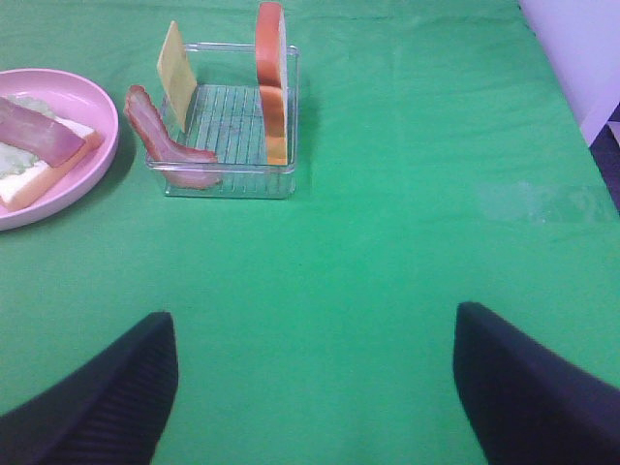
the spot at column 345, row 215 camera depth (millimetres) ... 449
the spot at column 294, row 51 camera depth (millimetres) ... 532
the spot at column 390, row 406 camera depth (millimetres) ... 344
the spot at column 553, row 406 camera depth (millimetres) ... 78
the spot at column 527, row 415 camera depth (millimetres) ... 87
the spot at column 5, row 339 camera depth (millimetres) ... 365
